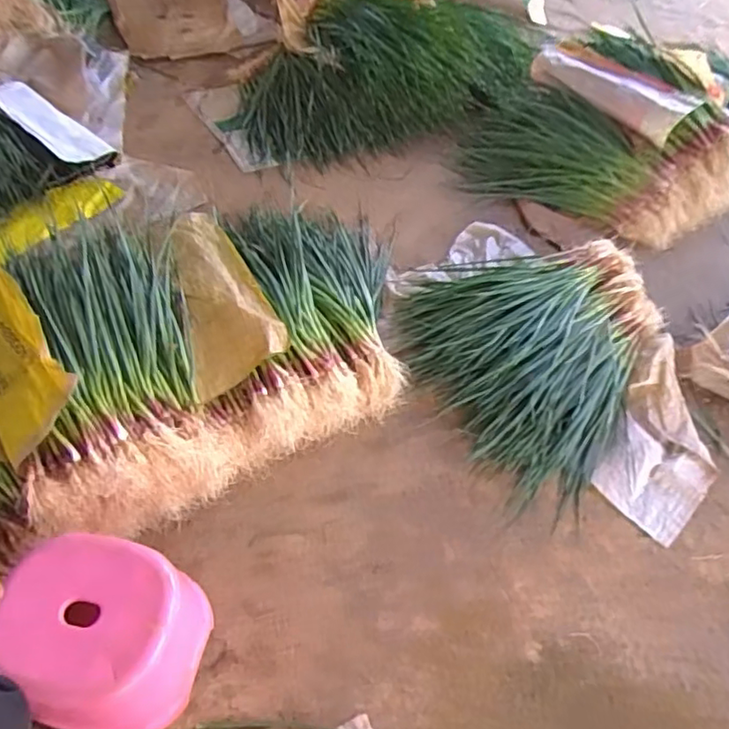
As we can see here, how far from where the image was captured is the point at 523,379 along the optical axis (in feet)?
4.74

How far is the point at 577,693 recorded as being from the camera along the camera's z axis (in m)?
1.11

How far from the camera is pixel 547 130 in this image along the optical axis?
2027mm

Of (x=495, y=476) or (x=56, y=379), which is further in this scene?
(x=495, y=476)

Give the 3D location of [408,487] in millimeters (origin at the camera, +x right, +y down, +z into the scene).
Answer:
(98, 275, 1365)

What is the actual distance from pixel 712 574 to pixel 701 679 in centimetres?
22.2

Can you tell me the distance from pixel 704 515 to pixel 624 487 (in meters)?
0.18

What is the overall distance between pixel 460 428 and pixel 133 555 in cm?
76.2

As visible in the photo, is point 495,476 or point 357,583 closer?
point 357,583

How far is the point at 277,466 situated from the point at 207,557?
0.24 metres

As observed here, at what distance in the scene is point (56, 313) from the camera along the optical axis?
1292mm

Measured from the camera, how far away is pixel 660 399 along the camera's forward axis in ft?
4.89

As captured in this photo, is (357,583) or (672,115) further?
(672,115)

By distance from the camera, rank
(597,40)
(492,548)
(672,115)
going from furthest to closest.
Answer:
(597,40) → (672,115) → (492,548)

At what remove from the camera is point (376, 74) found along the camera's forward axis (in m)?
2.22

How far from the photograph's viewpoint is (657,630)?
118.9cm

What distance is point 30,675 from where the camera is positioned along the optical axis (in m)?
0.91

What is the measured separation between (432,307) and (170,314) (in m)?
0.67

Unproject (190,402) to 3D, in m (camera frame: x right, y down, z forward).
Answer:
(-0.375, 0.083, 1.313)

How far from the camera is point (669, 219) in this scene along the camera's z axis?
1.85 meters

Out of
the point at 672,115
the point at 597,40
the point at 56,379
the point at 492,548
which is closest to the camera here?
the point at 56,379

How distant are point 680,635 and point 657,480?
334mm

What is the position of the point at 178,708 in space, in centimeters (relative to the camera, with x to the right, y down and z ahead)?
(-32.0, 59.3, 105.3)
